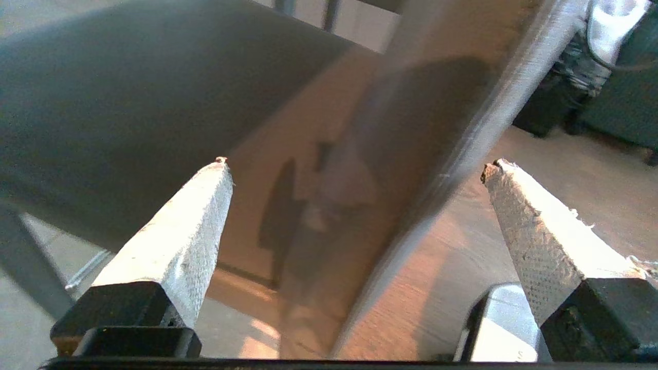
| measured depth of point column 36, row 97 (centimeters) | 29.0 |
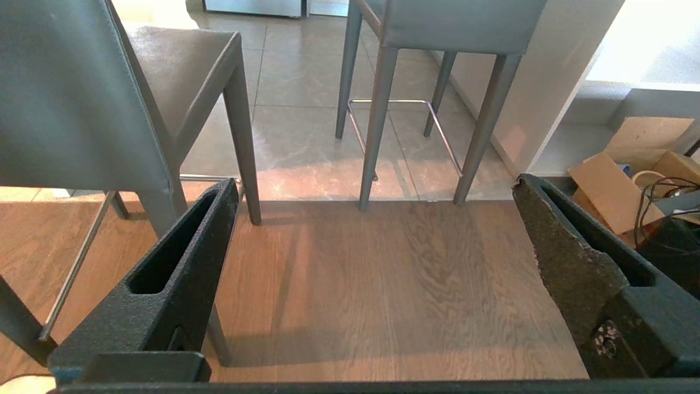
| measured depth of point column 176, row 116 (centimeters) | 45.3 |
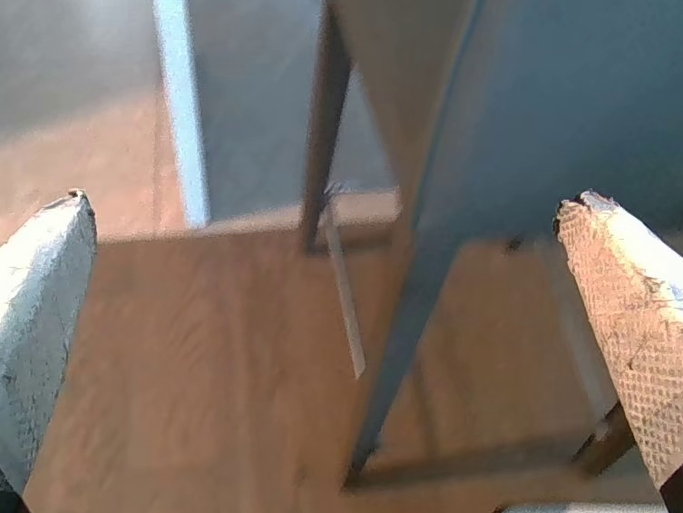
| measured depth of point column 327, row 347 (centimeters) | 97.4 |
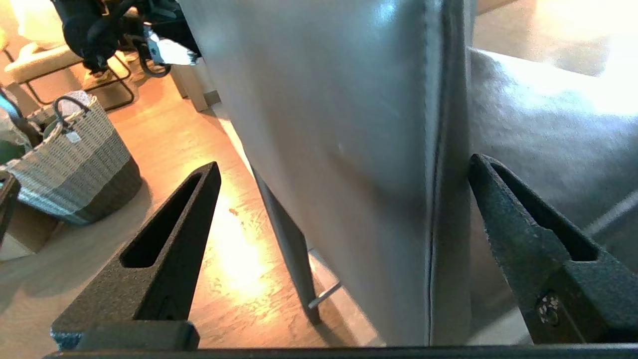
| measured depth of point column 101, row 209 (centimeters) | 120.7 |
